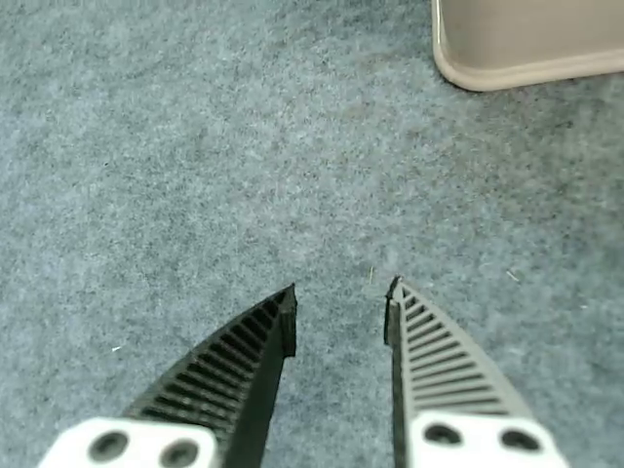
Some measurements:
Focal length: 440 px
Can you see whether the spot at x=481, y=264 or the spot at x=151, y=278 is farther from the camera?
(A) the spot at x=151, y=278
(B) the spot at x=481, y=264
A

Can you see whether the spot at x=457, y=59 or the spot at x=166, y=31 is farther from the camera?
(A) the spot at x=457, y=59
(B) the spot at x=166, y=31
B

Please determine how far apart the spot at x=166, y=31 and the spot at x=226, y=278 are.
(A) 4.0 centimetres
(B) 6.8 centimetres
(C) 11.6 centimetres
C

